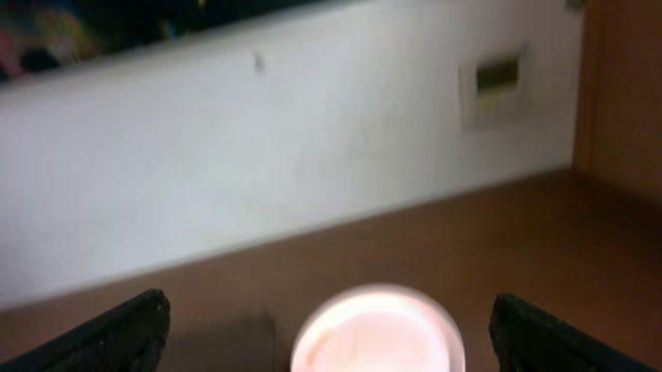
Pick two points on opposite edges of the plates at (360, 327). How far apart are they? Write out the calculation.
Actual size ~ 19.1 cm
Edges: (302, 327), (456, 327)
Size in the image = 456 - 302 = 154 px
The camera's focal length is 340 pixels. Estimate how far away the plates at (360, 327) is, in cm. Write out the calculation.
Distance from the camera = focal length * actual size / size in the image = 340 * 19.1 / 154 = 42.2 cm
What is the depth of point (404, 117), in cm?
62.6
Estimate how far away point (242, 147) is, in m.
0.608
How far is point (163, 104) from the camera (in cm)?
56.6
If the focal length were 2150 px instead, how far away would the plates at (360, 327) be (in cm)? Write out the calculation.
Distance from the camera = focal length * actual size / size in the image = 2150 * 19.1 / 154 = 266.7 cm
